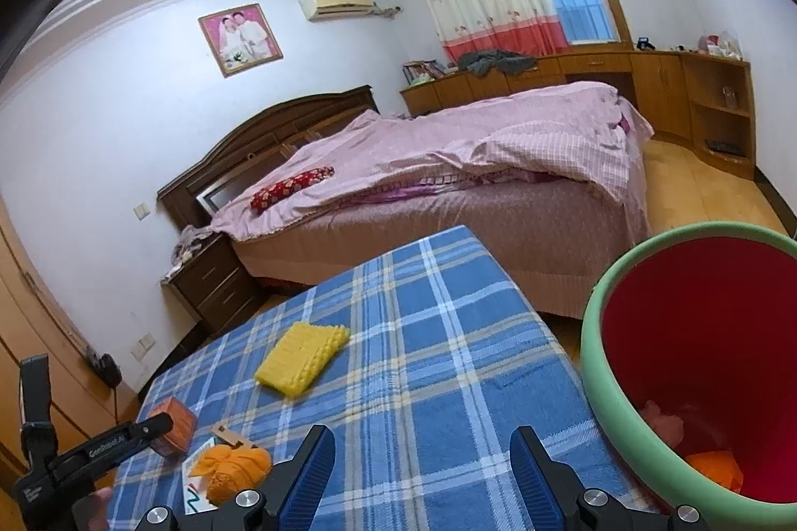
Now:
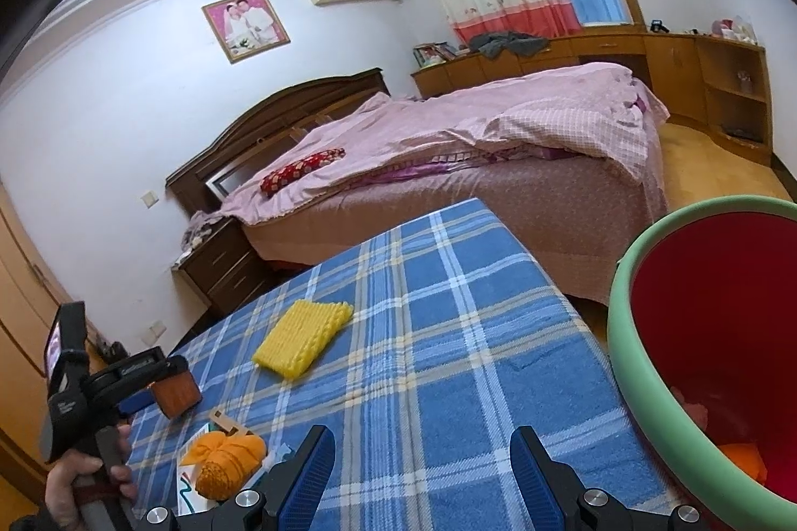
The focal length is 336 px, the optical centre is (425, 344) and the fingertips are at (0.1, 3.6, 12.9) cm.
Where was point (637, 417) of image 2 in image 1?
[605, 428]
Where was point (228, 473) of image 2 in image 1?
[238, 483]
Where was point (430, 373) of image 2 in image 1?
[422, 391]
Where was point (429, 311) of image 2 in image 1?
[420, 335]
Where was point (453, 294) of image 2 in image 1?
[442, 319]
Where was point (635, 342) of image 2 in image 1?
[604, 365]
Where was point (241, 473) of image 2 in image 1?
[250, 483]
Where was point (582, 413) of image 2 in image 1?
[558, 425]
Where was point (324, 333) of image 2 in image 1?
[323, 354]
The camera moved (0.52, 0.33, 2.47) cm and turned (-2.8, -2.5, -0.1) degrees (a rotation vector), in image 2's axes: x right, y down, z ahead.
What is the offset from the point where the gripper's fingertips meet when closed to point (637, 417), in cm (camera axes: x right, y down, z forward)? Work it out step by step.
Match in image 1: (605, 428)
Lens distortion: too large to triangulate
Estimated depth: about 12.2 cm
Right of the camera: about 9.2 cm
Down from the camera: about 3.2 cm
Offset = (right, down, depth) - fingertips = (9.2, 3.2, 12.2) - (0.1, 3.6, 12.9) = (9.1, -0.4, -0.7) cm
Between the fingers? no
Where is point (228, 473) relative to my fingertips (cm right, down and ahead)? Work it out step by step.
Match in image 1: (238, 483)
Lens distortion: significant, but it mostly cancels in the depth
Corrected for the turn = (238, 483) rotated by (2.8, 2.5, 0.1) degrees = (260, 461)
Disparity in x = 260 - 228 = 32 px
Pixels from centre = 260 - 425 = -165 px
Depth = (focal length * move right - pixels from centre * move ahead) / disparity = (336 * 0.52 - (-165) * 2.47) / 32 = (174.72 - (-407.55)) / 32 = 582.27 / 32 = 18.2 cm
Right of the camera: about -13.0 cm
Down from the camera: about 8.5 cm
Offset = (right, down, depth) - fingertips = (-13.0, 8.5, 18.2) - (0.1, 3.6, 12.9) = (-13.1, 4.9, 5.3) cm
Between the fingers? no
